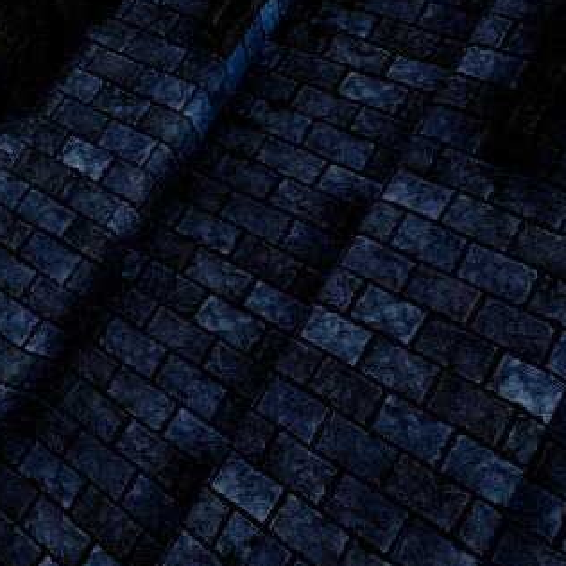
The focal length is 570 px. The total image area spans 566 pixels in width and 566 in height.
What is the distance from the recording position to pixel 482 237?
2.66 m

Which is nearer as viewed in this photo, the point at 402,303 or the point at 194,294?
the point at 402,303

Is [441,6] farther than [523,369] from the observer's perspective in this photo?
Yes

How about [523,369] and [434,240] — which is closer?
[523,369]

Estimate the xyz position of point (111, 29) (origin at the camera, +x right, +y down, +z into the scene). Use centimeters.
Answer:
(-102, -152, 321)

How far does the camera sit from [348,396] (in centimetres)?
251

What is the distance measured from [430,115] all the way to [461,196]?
0.44m

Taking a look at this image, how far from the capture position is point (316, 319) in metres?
2.62

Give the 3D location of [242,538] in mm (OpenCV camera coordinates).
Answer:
(-182, 1024, 2391)

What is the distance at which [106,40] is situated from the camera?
125 inches

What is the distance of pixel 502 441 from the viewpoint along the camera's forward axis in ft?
7.96

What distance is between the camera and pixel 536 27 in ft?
9.58

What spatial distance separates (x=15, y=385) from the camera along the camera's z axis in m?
2.74

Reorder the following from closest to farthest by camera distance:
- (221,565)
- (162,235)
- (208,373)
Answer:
(221,565) < (208,373) < (162,235)

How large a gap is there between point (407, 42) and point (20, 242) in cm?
241

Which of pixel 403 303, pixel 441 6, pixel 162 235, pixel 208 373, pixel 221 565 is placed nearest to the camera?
pixel 221 565

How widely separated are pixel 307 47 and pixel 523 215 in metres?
1.56

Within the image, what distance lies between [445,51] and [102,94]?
6.24ft

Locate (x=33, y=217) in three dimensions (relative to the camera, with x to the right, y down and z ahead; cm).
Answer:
(-135, -36, 290)

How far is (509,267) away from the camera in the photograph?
103 inches

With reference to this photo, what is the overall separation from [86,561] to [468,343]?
199 centimetres

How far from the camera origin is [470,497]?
7.80 feet

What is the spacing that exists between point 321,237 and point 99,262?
1165 mm
